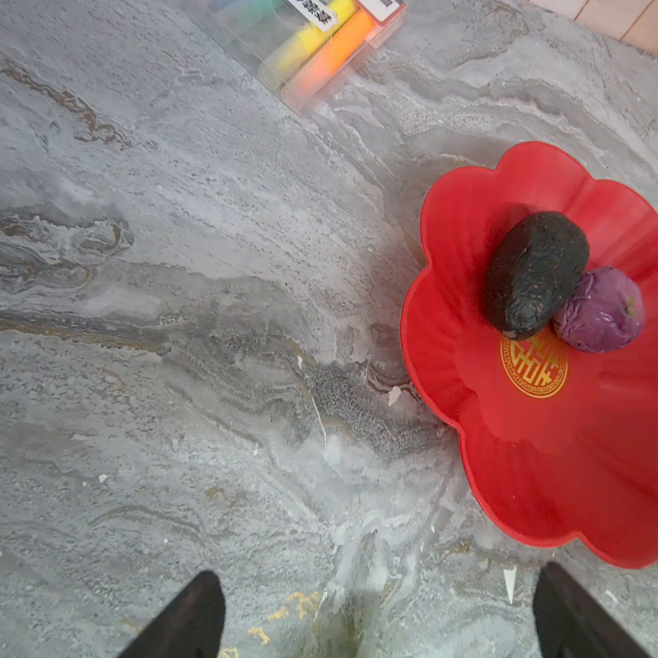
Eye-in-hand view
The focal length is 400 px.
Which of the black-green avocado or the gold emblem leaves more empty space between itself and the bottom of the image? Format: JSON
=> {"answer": "the black-green avocado"}
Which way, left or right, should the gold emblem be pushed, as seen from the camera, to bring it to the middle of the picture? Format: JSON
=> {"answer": "left"}
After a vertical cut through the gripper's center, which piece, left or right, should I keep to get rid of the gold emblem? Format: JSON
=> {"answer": "left"}
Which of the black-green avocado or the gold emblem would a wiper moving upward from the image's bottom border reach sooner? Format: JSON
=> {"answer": "the gold emblem"}
